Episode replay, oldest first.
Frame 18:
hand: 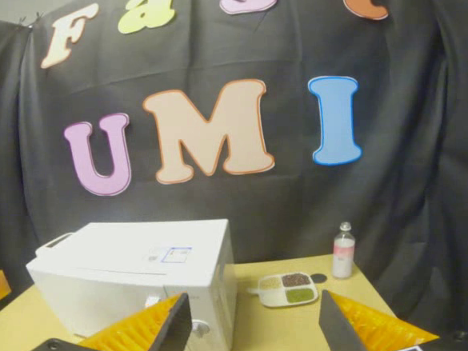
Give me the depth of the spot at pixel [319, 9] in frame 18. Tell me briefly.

About 641 millimetres.

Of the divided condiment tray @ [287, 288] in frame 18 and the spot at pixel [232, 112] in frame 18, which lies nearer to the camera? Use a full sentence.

The closer one is the divided condiment tray @ [287, 288] in frame 18.

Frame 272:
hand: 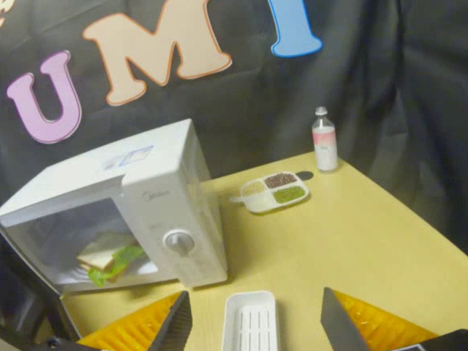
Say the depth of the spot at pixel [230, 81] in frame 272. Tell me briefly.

Approximately 684 millimetres.

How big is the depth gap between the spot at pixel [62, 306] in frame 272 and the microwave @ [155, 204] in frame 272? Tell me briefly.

It's 81 millimetres farther away.

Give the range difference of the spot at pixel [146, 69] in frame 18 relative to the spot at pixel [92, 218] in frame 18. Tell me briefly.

Depth difference is -126 millimetres.

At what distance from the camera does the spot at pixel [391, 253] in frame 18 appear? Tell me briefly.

Estimated at 794 millimetres.

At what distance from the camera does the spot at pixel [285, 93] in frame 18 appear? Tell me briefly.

Roughly 714 millimetres from the viewpoint.

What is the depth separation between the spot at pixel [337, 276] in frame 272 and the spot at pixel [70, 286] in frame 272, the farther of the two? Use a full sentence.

The spot at pixel [70, 286] in frame 272 is farther by 66 millimetres.

